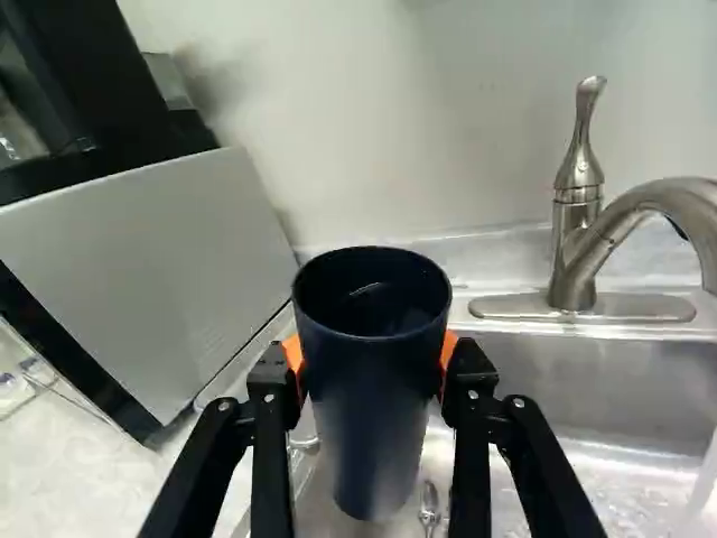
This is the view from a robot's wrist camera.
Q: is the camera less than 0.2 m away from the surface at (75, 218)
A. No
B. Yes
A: A
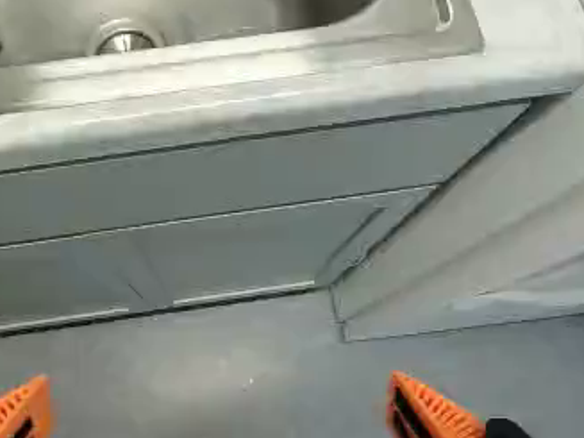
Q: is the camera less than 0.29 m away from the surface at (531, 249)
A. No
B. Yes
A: A
